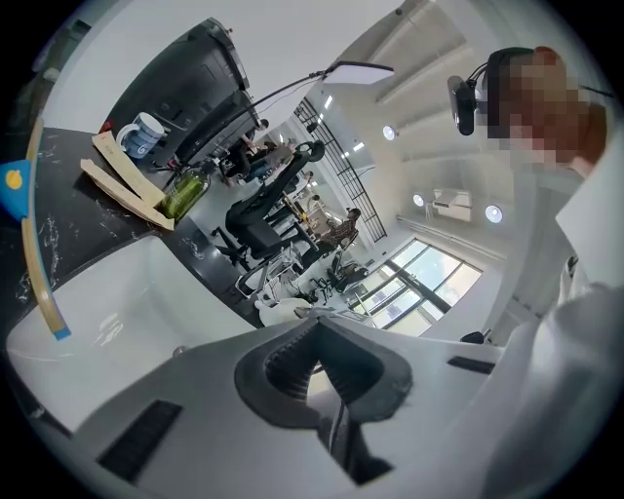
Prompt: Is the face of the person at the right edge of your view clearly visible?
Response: No, that person's face is pixelated.

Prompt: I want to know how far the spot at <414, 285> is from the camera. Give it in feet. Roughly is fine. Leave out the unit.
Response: 14

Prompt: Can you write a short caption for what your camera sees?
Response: A fisheye view of a white basin beside a dark marbled surface, with a busy, bright workspace in the background.

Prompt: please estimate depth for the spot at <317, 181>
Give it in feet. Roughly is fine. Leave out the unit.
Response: 17

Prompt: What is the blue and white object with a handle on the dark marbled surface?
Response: A mug

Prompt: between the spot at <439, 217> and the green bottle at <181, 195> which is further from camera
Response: spot at <439, 217>

